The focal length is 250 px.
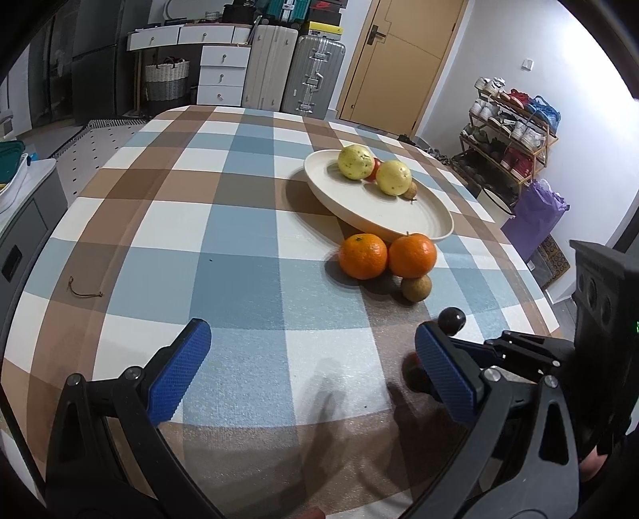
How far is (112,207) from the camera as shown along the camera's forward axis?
21.4cm

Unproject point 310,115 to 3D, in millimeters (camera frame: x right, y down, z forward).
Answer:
(-25, -1181, 1924)

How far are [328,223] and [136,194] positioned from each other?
0.243 metres

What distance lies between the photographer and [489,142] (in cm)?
148.9

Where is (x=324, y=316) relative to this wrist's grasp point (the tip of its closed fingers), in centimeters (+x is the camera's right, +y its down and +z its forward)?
(1.0, 2.1, 7.1)

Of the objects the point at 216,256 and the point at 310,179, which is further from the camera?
the point at 310,179

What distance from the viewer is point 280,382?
0.502 ft

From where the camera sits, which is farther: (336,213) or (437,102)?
(437,102)

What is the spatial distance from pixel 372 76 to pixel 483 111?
1290 mm

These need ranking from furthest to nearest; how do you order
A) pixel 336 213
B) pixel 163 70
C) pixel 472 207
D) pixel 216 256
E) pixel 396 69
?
pixel 396 69 > pixel 163 70 > pixel 472 207 > pixel 336 213 > pixel 216 256

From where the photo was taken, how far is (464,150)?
5.820ft

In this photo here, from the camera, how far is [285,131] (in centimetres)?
47.4

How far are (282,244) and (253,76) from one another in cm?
201.8

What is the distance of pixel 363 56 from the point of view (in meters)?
1.914

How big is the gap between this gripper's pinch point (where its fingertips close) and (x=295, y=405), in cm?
7.4

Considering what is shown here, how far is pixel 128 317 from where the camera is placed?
0.147m

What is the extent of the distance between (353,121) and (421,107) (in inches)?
34.45

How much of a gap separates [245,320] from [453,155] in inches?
104.80

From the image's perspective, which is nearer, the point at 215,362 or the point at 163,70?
the point at 215,362

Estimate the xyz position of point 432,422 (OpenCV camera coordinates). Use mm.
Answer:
(99, 142, 148)

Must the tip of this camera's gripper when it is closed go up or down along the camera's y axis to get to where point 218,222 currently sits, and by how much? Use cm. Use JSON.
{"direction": "up", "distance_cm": 6.5}

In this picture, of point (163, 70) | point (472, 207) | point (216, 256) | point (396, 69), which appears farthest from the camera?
point (396, 69)

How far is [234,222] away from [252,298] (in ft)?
0.314

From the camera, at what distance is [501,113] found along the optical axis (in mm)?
1245

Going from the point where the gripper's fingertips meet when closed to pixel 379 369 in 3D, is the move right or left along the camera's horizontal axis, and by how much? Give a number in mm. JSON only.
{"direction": "right", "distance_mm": 54}

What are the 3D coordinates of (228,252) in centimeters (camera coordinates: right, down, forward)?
(-7.9, 0.2, 22.0)

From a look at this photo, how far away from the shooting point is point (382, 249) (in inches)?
8.71
